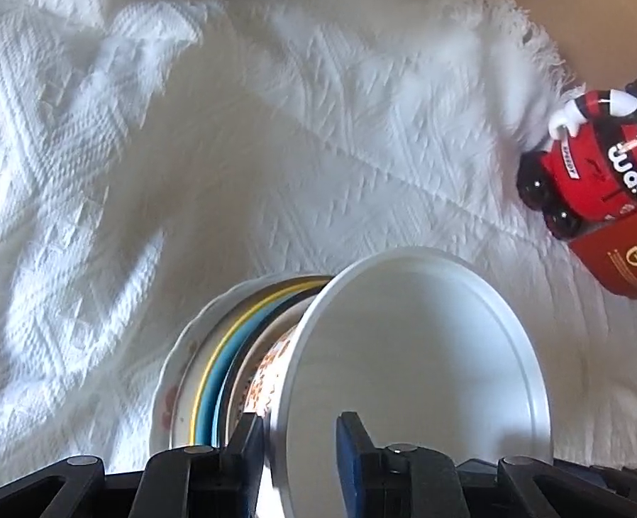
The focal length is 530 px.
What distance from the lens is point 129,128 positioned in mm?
254

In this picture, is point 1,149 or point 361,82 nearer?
point 1,149

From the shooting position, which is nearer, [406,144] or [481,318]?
[481,318]

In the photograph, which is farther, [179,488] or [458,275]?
[458,275]

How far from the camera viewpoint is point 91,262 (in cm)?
23.8

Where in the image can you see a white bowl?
[425,354]

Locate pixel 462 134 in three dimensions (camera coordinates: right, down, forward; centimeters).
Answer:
(12.4, -10.8, 43.7)

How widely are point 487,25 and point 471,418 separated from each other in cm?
35.5

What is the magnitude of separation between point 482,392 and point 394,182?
239 mm

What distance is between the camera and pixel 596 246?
50.4 centimetres

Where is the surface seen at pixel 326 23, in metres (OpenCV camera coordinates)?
(0.007, -0.176, 0.367)

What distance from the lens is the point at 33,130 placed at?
0.228 meters

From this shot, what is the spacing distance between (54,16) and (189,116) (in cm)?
10.2

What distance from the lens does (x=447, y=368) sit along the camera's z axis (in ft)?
0.632

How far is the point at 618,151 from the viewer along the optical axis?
1.325ft

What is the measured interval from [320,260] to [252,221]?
5.2 centimetres

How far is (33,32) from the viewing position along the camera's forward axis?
0.239m

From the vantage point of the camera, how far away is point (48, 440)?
21.6 cm
